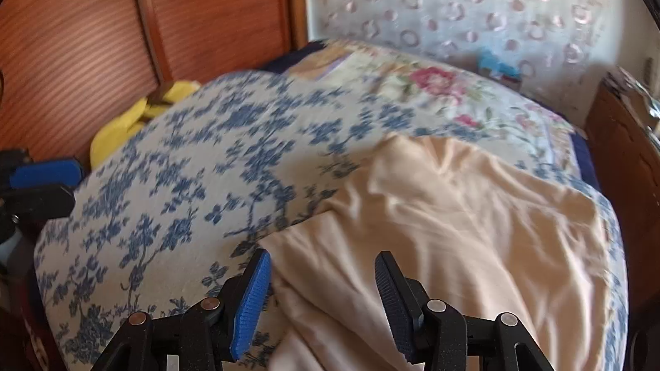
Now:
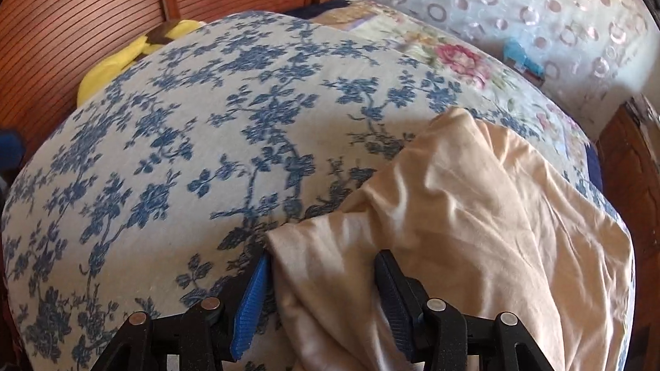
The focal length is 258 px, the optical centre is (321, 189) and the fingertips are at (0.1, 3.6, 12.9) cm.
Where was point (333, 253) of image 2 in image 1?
[304, 245]
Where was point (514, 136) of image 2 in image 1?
[456, 142]
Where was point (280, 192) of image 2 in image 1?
[272, 214]
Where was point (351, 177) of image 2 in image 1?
[322, 197]
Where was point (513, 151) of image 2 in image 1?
[457, 155]
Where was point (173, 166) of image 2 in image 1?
[191, 205]
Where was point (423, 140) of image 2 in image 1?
[367, 160]
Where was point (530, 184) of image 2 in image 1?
[478, 178]
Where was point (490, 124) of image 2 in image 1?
[435, 137]
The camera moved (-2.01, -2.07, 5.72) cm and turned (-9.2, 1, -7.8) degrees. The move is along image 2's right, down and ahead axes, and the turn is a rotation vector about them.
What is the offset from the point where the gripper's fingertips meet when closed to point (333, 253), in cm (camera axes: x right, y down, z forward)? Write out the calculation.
In image 1: (304, 245)
Lens distortion: small
With the camera's turn undone = (304, 245) rotated by (9.2, -1, 7.8) degrees = (295, 200)
Disparity in y = 200 − 253 = -53 px
Pixels from centre = 200 − 189 = 11 px
Depth = (focal length × move down − pixels from centre × move ahead) / disparity = (258 × (-2.07) − 11 × 5.72) / (-53) = (-534.06 − 62.92) / (-53) = -596.98 / (-53) = 11.3 cm
Right of the camera = (x − centre x) × depth / focal length = (333 − 321) × 11.3 / 258 = 0.5 cm
Down from the camera = (y − centre y) × depth / focal length = (253 − 189) × 11.3 / 258 = 2.8 cm
From the fingertips = (right, down, depth) − fingertips = (0.5, 2.8, 11.3) − (0.1, 3.6, 12.9) = (0.4, -0.8, -1.6) cm
Between the fingers? maybe
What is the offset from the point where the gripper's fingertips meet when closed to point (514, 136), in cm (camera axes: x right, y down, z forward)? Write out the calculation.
In image 1: (456, 142)
Lens distortion: too large to triangulate
Depth ≈ 16.6 cm
Right of the camera ≈ 16.0 cm
Down from the camera ≈ -4.4 cm
From the fingertips = (right, down, depth) − fingertips = (16.0, -4.4, 16.6) − (0.1, 3.6, 12.9) = (15.9, -8.0, 3.7) cm
Between the fingers? no
